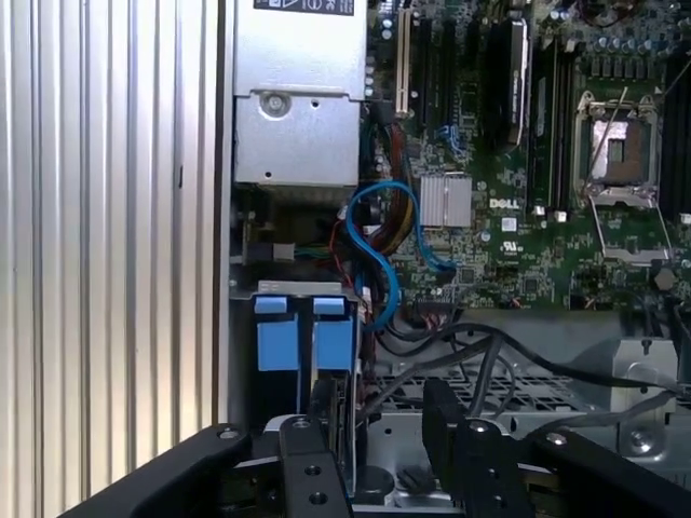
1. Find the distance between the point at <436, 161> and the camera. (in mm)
Maybe 363 mm.
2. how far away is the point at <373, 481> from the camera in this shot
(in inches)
Estimated at 10.2 in.
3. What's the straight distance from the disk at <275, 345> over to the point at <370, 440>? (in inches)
roughly 4.5 in
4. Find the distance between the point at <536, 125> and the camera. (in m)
Looks like 0.356 m.
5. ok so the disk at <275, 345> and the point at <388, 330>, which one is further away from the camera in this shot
The point at <388, 330>.
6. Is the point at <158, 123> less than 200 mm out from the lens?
No.
